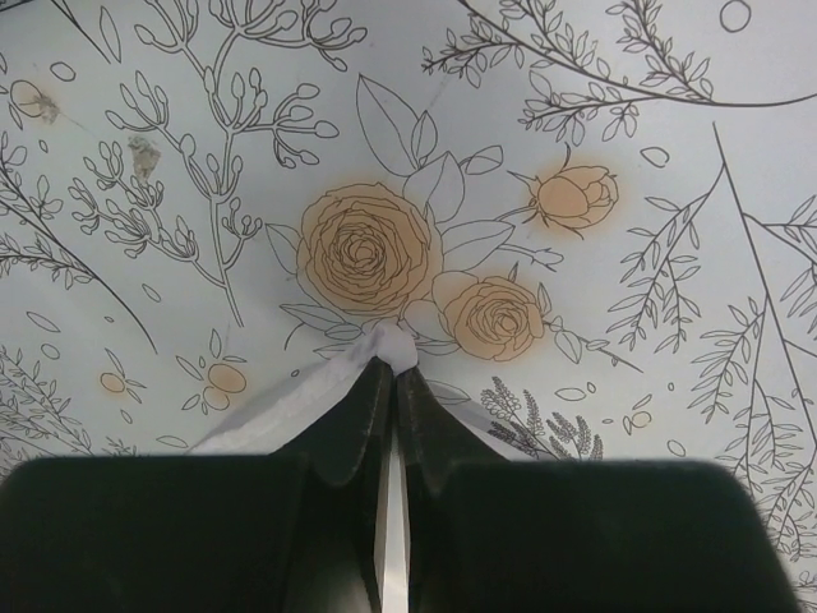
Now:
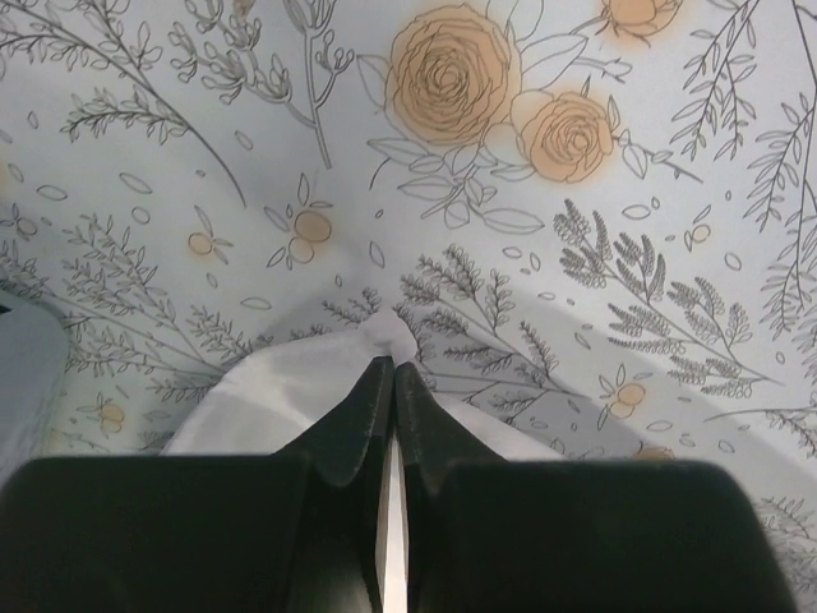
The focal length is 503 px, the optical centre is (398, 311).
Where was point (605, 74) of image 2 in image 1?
[535, 262]
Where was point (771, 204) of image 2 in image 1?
[718, 399]
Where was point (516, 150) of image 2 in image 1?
[439, 326]
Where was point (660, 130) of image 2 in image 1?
[596, 320]
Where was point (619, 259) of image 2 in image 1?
[553, 436]
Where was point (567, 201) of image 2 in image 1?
[495, 378]
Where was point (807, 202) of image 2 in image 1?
[757, 400]
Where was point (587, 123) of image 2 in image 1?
[516, 306]
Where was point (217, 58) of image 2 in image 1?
[120, 214]
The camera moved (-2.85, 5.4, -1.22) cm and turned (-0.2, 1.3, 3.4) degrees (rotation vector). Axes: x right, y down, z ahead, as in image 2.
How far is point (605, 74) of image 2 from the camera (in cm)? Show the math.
In image 1: (535, 262)
Lens distortion: small
Without the rotation = (535, 262) rotated by (0.2, -1.3, -3.4) degrees = (520, 253)
Disparity in y = 253 - 74 = 179 px
Pixels from centre = 253 - 311 = -58 px
Depth = (focal length * move down - pixels from centre * move ahead) / disparity = (503 * 5.4 - (-58) * (-1.22)) / 179 = (2716.2 - 70.76) / 179 = 2645.44 / 179 = 14.8 cm
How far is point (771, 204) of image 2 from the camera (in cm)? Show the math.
In image 1: (718, 399)
Lens distortion: small
Without the rotation = (718, 399) rotated by (0.2, -1.3, -3.4) degrees = (707, 377)
Disparity in y = 377 - 204 = 173 px
Pixels from centre = 377 - 311 = 66 px
Depth = (focal length * move down - pixels from centre * move ahead) / disparity = (503 * 5.4 - 66 * (-1.22)) / 173 = (2716.2 - (-80.52)) / 173 = 2796.72 / 173 = 16.2 cm
